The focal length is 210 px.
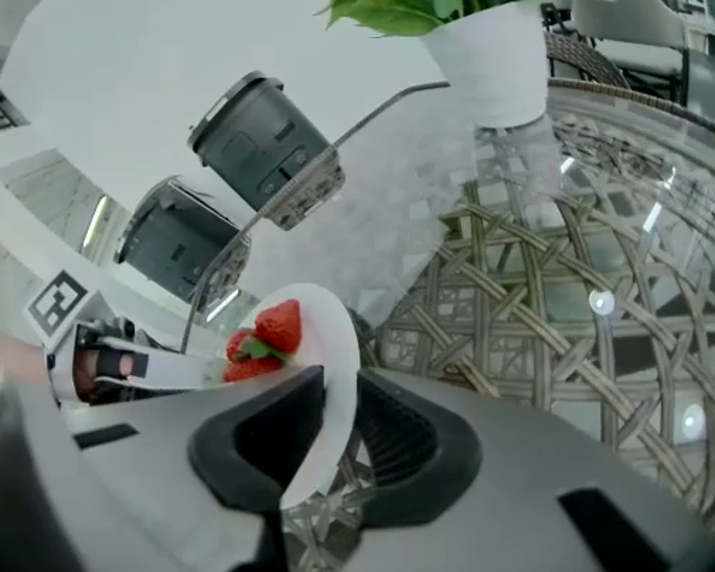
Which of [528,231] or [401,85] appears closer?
[528,231]

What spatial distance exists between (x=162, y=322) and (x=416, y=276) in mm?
1810

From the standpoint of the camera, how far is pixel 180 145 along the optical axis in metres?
1.060

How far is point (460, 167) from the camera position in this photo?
0.537 ft

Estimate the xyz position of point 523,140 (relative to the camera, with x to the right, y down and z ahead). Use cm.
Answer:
(14.2, -11.7, 13.2)

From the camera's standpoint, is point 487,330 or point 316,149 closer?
point 487,330

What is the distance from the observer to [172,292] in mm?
1143

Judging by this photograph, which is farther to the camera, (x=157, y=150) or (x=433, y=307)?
(x=157, y=150)

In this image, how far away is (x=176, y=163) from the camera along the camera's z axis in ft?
3.708

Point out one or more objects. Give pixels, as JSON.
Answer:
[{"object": "white pot", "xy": [504, 58]}]

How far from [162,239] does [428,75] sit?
2.322 m

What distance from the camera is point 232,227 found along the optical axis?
1.307 metres

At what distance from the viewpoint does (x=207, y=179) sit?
4.230 ft

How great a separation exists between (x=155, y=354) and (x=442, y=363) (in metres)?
0.198

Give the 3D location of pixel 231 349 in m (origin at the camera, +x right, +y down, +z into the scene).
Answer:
(-0.088, 0.046, 0.135)

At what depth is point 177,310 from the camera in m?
1.332

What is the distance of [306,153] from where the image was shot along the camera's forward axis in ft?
3.136

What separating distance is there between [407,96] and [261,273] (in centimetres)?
42.2
